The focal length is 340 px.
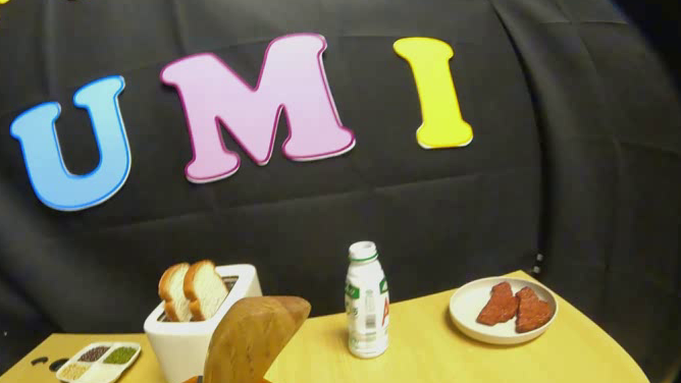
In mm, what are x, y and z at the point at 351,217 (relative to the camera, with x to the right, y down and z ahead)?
(24, 63, 716)

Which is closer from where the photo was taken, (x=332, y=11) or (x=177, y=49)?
(x=177, y=49)

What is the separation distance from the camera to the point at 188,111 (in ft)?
2.042

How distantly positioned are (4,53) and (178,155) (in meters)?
0.669

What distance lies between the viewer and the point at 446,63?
0.759m

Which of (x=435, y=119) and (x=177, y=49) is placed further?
(x=435, y=119)

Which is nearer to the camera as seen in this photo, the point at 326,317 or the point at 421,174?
the point at 326,317

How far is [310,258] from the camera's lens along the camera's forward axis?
2.297ft

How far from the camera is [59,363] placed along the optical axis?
408 millimetres

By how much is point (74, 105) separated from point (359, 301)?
2.474 ft

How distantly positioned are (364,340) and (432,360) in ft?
0.391

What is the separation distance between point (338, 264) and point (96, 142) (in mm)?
631

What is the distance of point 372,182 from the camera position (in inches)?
28.44

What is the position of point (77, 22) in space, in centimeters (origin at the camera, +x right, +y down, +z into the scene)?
(-58.9, -53.6, 53.4)

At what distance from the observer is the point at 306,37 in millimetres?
676

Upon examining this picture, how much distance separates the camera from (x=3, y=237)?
476mm

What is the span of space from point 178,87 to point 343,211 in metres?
0.466

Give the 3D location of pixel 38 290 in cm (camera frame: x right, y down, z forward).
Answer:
(-71.7, 26.6, 50.8)

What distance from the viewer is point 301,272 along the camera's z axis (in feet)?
2.289

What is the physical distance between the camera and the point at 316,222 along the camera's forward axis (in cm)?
69.8

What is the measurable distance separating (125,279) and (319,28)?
0.807m
